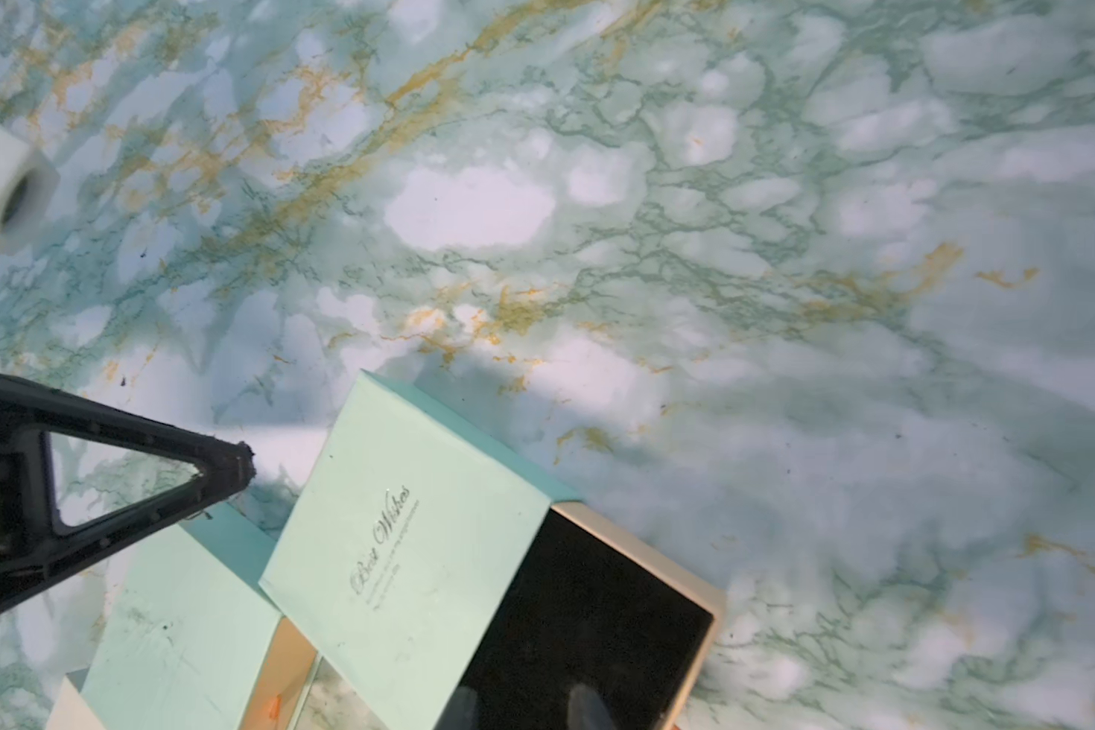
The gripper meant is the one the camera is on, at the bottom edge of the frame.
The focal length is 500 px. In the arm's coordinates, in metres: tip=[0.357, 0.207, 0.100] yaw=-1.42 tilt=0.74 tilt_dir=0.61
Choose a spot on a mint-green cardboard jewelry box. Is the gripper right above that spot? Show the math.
Mint-green cardboard jewelry box: at (200, 673)
Where the gripper would land: (583, 654)
Gap right in the picture ≈ -0.159 m
Gap up in the picture ≈ -0.021 m
Picture right, in the arm's axes = (cos(yaw), sin(yaw)) = (cos(-1.42), sin(-1.42)) = (0.150, -0.989)
Picture up, in the arm's axes = (-sin(yaw), cos(yaw)) = (0.989, 0.150)
Move = gap right × picture right + gap up × picture up = -0.159 × (0.150, -0.989) + (-0.021) × (0.989, 0.150) = (-0.045, 0.154) m
Goal = tip + move = (0.357, 0.207) + (-0.045, 0.154) = (0.312, 0.361) m
Length of the move = √((-0.045)² + 0.154²) = 0.160 m
Lined up (within 0.02 m)? 0.160 ≥ 0.02, so no
